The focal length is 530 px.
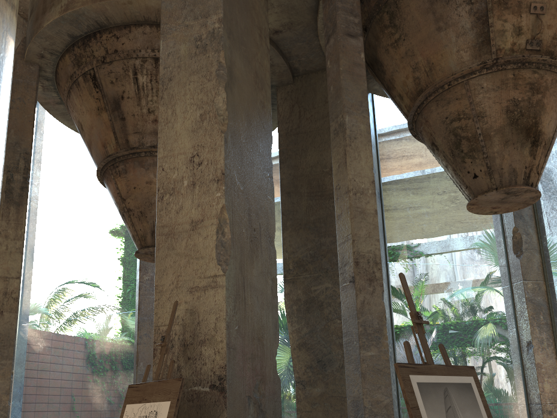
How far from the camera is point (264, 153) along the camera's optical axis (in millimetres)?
5195

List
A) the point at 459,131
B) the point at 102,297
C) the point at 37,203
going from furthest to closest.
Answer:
the point at 37,203, the point at 102,297, the point at 459,131

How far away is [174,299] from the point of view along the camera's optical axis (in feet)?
13.2

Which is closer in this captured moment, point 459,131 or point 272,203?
point 272,203

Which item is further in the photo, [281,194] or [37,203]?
[37,203]

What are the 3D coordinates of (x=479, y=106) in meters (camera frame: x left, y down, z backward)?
(-2.23, -1.12, -6.08)

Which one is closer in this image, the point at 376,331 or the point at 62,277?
the point at 376,331

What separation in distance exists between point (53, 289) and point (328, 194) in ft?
59.7

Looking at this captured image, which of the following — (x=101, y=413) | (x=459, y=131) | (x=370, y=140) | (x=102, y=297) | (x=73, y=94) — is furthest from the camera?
(x=101, y=413)

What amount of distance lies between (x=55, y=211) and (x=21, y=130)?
687 inches

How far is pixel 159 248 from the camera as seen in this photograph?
4.22 metres

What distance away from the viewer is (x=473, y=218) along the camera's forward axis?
4734 centimetres

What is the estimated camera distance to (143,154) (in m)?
7.47

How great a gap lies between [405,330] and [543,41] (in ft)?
119

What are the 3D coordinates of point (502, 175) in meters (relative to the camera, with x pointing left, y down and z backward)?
(-2.52, -0.37, -6.06)

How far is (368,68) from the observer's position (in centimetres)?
774

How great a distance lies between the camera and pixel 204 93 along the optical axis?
4.57 meters

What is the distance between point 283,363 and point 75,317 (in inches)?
573

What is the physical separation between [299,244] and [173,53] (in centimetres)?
359

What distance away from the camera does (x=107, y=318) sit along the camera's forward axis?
1496 inches

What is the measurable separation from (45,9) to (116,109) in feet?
5.00

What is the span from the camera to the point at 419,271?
54.6 meters

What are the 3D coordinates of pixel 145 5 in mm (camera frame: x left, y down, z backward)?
(1669, -2519, -7072)
